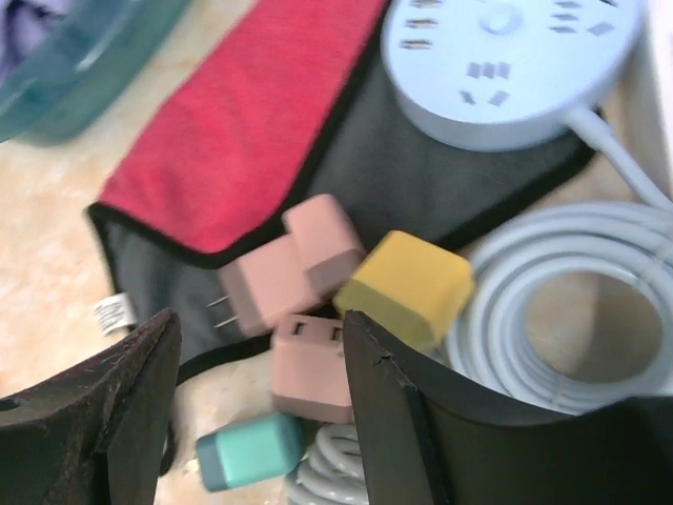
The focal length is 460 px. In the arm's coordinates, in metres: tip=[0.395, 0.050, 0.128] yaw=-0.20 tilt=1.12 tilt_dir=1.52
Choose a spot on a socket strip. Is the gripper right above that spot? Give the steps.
Socket strip: pixel (671, 94)
Spot straight below the gripper: (311, 331)
Gap right in the image ≈ 0.159 m
Gap up in the image ≈ 0.097 m
Image right, in the arm's axes = (cos(yaw), sin(yaw)) = (cos(-0.20), sin(-0.20)) = (0.980, -0.199)
Image up, in the arm's axes = (-sin(yaw), cos(yaw)) = (0.199, 0.980)
Move = gap right · image right + gap up · image up = 0.159 · (0.980, -0.199) + 0.097 · (0.199, 0.980) = (0.175, 0.063) m
New position = tip + move = (0.395, 0.050) + (0.175, 0.063) = (0.570, 0.113) m
Length of the move = √(0.175² + 0.063²) = 0.186 m
Lined up (within 0.02 m)? 0.186 ≥ 0.02, so no
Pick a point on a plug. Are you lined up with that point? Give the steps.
Plug: pixel (308, 388)
Spot straight below the gripper: (311, 331)
Gap right in the image ≈ -0.003 m
Gap up in the image ≈ -0.027 m
Image right, in the arm's axes = (cos(yaw), sin(yaw)) = (cos(-0.20), sin(-0.20)) = (0.980, -0.199)
Image up, in the arm's axes = (-sin(yaw), cos(yaw)) = (0.199, 0.980)
Move = gap right · image right + gap up · image up = -0.003 · (0.980, -0.199) + (-0.027) · (0.199, 0.980) = (-0.008, -0.026) m
New position = tip + move = (0.395, 0.050) + (-0.008, -0.026) = (0.387, 0.024) m
Length of the move = √((-0.008)² + (-0.026)²) = 0.027 m
Lined up (within 0.02 m)? 0.027 ≥ 0.02, so no
